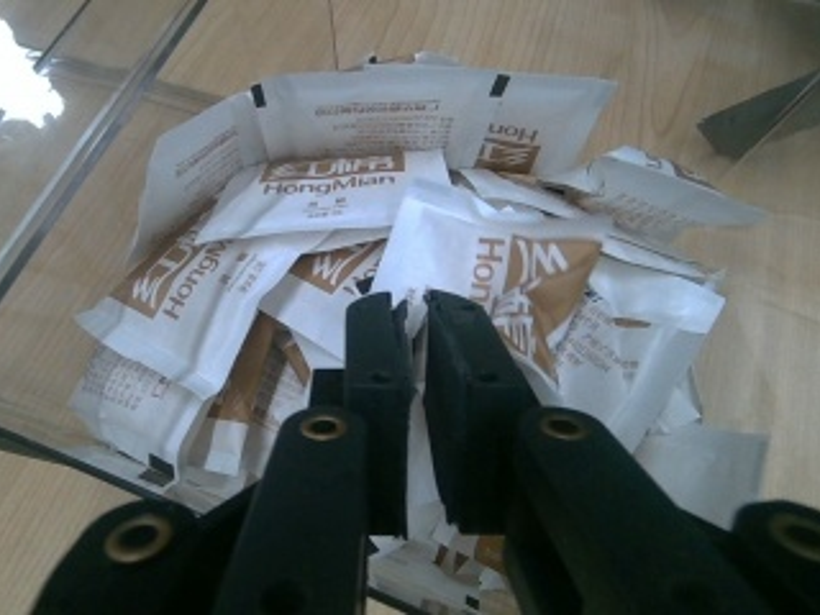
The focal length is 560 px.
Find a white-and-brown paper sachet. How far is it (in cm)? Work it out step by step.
Pixel: (511, 260)
Endpoints: (388, 247), (572, 309)
Apparent span = sqrt((572 - 388)^2 + (309 - 247)^2) = 194 px
Physical span: about 3.9 cm
Distance from the camera = focal length * physical span / apparent span = 560 * 3.9 / 194 = 11.3 cm
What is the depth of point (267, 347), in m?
0.151
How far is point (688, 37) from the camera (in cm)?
24.4
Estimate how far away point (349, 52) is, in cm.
25.1
